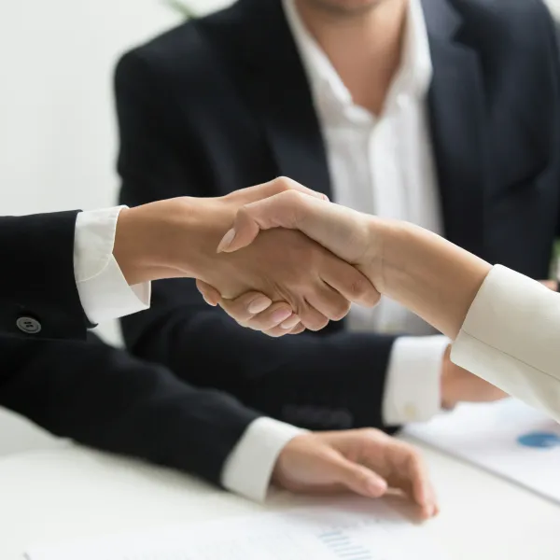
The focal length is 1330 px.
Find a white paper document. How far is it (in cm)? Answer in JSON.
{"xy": [271, 539], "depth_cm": 86.1}
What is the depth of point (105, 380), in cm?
104.5
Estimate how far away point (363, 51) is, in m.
1.316
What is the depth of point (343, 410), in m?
1.093
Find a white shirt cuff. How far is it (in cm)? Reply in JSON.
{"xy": [104, 270], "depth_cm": 91.7}
